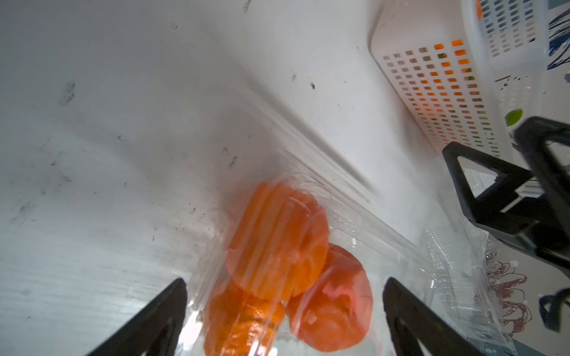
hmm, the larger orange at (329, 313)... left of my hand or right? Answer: Right.
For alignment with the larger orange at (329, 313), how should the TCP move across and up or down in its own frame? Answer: 3.0 centimetres to the right, then 4.8 centimetres down.
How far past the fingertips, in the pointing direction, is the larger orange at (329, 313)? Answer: 1.6 centimetres.
